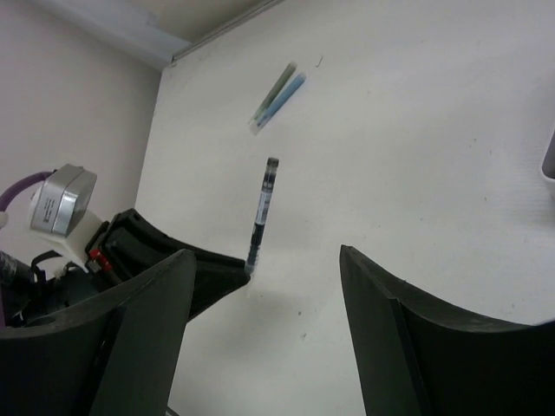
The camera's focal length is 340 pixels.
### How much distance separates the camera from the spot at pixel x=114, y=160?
Around 84.1 centimetres.

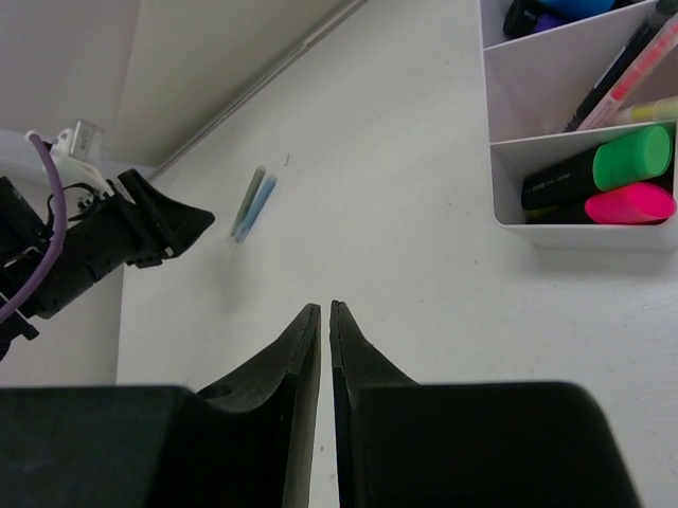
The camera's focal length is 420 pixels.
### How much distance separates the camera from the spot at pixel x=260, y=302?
Around 52.7 centimetres.

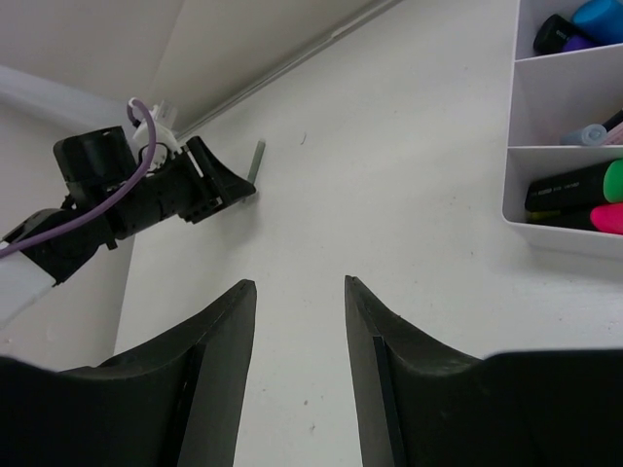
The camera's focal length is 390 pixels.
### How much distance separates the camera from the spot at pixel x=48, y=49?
Around 67.2 centimetres.

